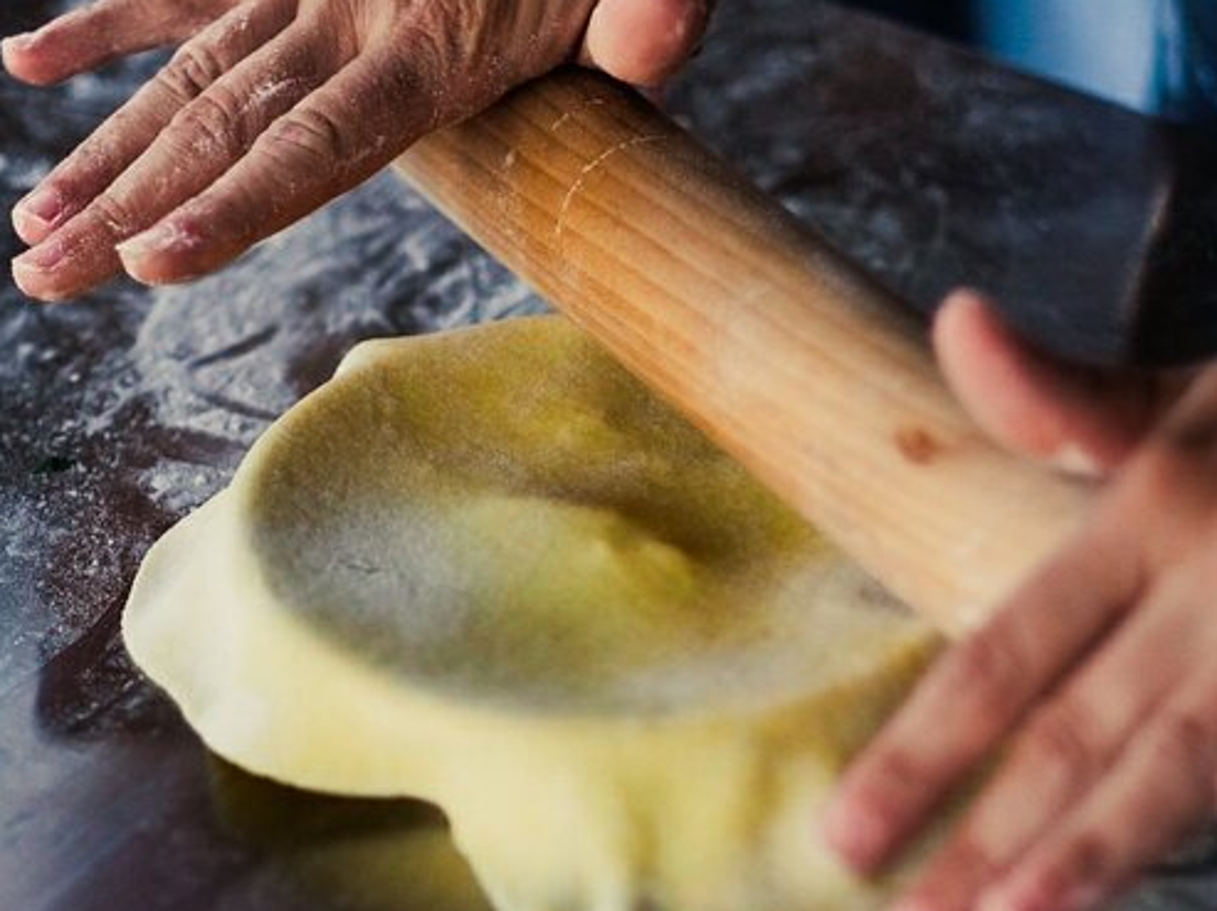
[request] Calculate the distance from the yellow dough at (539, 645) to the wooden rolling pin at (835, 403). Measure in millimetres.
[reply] About 92 millimetres
